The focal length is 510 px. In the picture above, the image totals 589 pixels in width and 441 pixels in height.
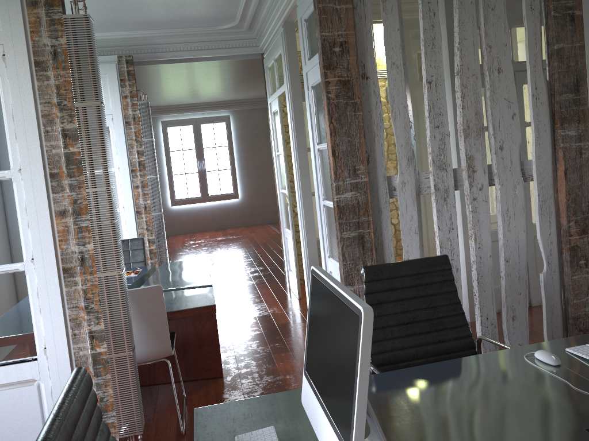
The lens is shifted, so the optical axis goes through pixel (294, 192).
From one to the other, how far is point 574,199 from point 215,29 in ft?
13.0

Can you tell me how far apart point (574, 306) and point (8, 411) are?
2.94 metres

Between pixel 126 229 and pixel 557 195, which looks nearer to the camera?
pixel 557 195

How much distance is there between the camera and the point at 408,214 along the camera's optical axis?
8.66 ft

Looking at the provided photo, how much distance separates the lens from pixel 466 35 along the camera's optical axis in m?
2.65

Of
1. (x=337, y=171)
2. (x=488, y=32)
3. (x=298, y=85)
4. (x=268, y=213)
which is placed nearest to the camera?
(x=337, y=171)

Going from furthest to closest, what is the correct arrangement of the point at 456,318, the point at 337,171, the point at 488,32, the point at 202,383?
the point at 202,383 → the point at 488,32 → the point at 337,171 → the point at 456,318

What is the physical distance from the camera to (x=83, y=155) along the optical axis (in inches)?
92.6

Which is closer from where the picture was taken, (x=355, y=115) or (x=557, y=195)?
(x=355, y=115)

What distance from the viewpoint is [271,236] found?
10.2 m

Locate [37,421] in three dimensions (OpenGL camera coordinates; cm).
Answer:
(-122, -109, -241)

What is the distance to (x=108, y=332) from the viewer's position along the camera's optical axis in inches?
94.7

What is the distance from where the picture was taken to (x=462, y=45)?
104 inches

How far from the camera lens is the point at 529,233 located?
4485 millimetres

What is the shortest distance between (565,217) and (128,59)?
4390 millimetres

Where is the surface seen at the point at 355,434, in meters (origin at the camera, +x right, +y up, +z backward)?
(0.13, -0.50, -1.06)

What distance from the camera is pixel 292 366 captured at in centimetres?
377

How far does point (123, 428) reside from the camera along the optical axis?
2.44 m

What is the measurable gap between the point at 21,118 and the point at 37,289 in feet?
2.60

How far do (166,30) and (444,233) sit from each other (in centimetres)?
388

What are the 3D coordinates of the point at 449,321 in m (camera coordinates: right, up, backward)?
(0.69, -0.58, -2.28)

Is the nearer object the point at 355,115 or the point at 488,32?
the point at 355,115

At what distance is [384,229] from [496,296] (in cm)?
237
